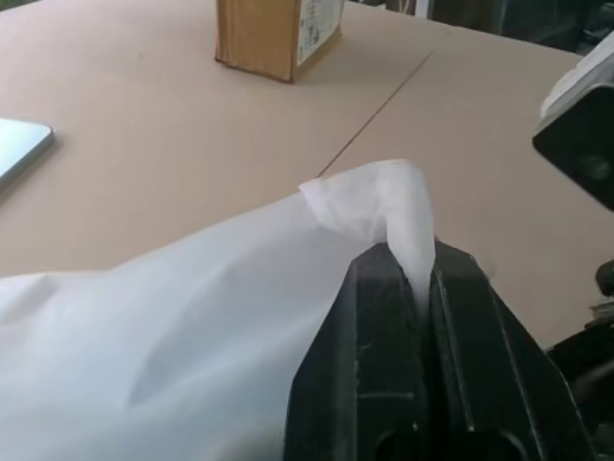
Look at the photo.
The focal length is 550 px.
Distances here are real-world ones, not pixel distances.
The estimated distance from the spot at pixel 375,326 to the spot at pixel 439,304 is 1.0 cm.
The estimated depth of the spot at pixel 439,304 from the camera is 7.1 cm.
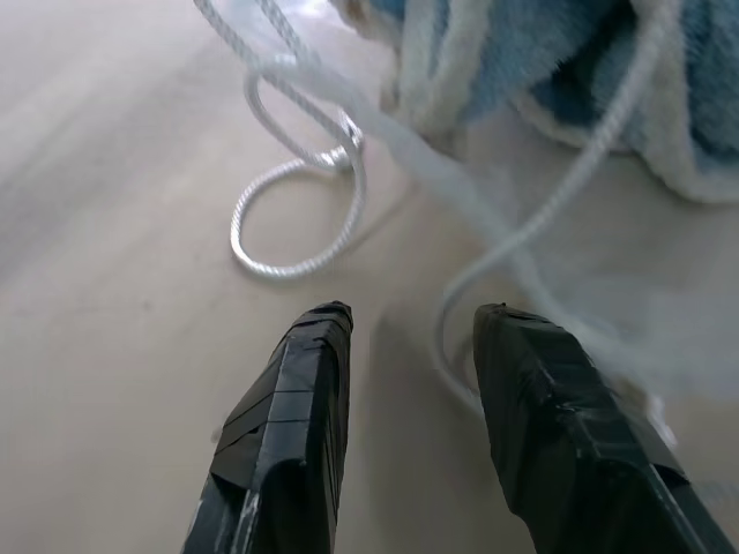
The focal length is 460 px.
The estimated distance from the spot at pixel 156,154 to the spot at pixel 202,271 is 6.1 cm.
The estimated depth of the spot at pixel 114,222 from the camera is 15.3 cm.
